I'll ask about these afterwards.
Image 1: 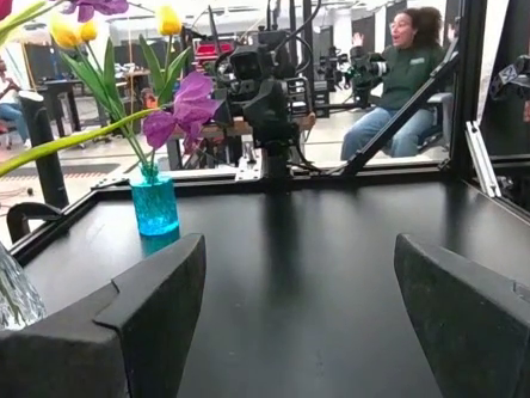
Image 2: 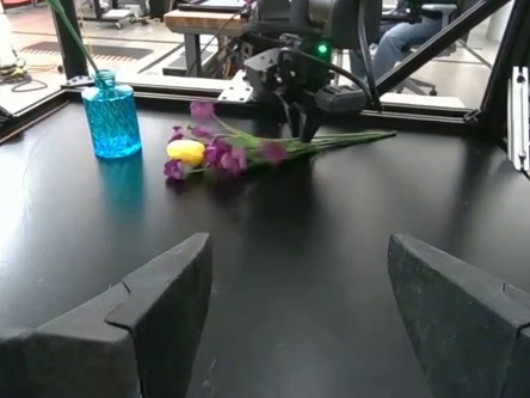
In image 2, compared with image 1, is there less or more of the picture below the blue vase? more
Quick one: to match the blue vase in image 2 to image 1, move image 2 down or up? down
